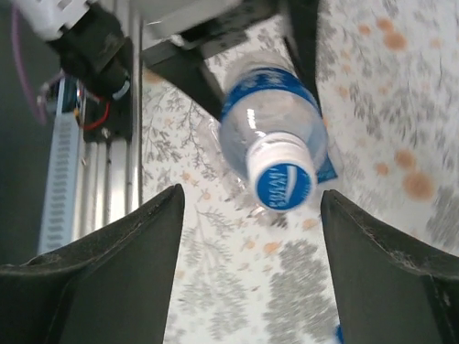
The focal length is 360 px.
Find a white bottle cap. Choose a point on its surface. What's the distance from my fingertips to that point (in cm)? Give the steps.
Where the fingertips would meet: at (252, 196), depth ≈ 14.9 cm
White bottle cap: at (279, 165), depth ≈ 15.4 cm
Ahead = object depth - fingertip depth = 15.4 - 14.9 = 0.5 cm
Right of the fingertips ≈ 1.2 cm
Down from the fingertips ≈ -1.3 cm
Total distance = sqrt(ahead^2 + right^2 + down^2) = sqrt(0.5^2 + 1.2^2 + (-1.3)^2) = 1.8 cm
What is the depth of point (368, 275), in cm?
8.8
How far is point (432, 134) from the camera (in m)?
0.529
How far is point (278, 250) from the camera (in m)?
0.461
